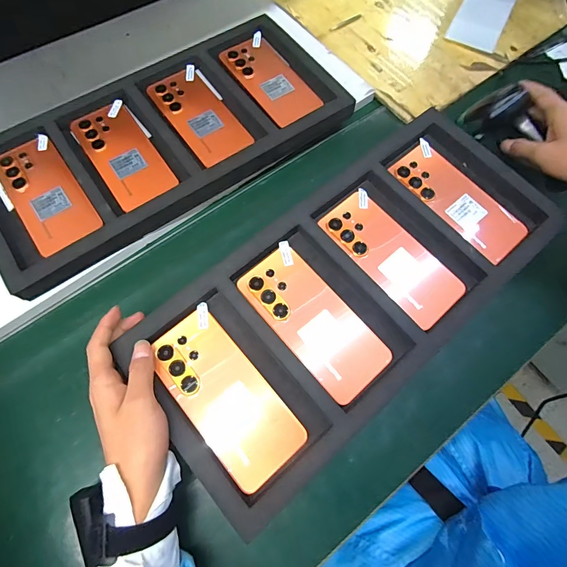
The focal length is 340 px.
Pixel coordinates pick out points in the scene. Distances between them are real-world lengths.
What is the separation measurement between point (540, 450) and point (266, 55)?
1.30 m

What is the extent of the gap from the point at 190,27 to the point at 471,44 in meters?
0.47

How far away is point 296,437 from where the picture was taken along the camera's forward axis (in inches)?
12.83

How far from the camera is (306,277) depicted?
1.253 ft

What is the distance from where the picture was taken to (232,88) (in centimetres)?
49.6

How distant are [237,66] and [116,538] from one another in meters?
0.57

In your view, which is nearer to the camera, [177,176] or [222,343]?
[222,343]

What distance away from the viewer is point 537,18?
23.95 inches

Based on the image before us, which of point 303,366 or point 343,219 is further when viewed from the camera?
point 343,219

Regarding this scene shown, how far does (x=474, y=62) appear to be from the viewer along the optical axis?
56.2 centimetres

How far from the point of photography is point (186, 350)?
34.9cm

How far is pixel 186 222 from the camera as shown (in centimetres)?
45.7

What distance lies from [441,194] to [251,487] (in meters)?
0.39

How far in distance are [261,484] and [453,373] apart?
252 mm

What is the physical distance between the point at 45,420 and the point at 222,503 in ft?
0.71

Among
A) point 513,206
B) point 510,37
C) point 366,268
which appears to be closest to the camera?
point 366,268

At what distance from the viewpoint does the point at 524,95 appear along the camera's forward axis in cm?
43.6

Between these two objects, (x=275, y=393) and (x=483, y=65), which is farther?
(x=483, y=65)

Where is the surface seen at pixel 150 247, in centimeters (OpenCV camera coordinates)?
(-17.0, -4.6, 44.1)

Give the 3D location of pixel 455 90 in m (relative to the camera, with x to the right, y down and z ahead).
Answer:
(0.271, -0.303, 0.542)

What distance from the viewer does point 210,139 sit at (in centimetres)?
46.2

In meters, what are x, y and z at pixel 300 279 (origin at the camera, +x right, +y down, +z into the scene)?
(0.019, -0.004, 0.381)

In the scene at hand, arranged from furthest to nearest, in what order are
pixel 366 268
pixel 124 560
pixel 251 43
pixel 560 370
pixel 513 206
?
1. pixel 560 370
2. pixel 251 43
3. pixel 513 206
4. pixel 366 268
5. pixel 124 560
